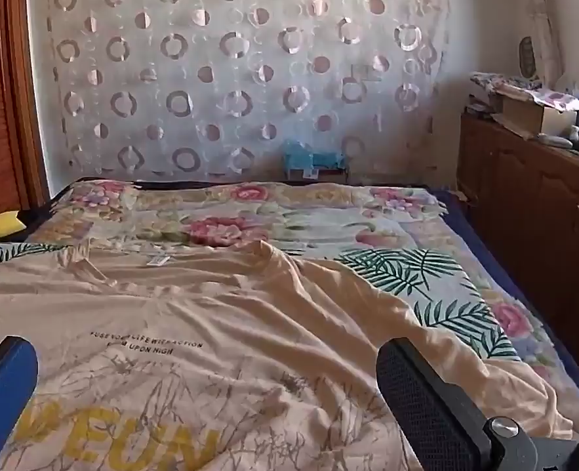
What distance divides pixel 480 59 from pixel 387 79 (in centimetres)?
60.7

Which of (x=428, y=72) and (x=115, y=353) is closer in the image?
(x=115, y=353)

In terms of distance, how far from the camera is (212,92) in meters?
2.012

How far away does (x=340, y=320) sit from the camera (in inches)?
13.54

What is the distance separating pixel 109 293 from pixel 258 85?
6.030 feet

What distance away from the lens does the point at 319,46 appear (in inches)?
76.48

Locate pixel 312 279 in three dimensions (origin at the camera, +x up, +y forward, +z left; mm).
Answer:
(-44, 414, -24)

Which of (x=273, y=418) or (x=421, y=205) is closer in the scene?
(x=273, y=418)

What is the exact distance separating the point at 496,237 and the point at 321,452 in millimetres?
1849

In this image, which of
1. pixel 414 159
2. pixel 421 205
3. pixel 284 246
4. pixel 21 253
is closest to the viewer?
pixel 21 253

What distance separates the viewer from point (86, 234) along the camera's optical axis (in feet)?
3.654

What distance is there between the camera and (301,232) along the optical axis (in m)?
1.207

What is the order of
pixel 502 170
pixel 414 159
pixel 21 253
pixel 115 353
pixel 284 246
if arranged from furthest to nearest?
1. pixel 414 159
2. pixel 502 170
3. pixel 284 246
4. pixel 21 253
5. pixel 115 353

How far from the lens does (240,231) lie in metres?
1.191

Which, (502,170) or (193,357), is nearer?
(193,357)

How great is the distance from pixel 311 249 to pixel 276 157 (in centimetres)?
117.1

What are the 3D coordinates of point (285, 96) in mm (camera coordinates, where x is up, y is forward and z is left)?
(724, 2046, 3)

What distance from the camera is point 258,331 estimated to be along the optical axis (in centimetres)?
33.4

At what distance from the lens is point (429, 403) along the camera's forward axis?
79mm

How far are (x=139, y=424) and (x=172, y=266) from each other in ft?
0.724

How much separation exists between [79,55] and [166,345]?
2.174 meters

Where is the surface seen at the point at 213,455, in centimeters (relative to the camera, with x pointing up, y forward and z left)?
(-13.8, 22.3, 4.2)

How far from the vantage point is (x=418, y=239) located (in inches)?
45.78
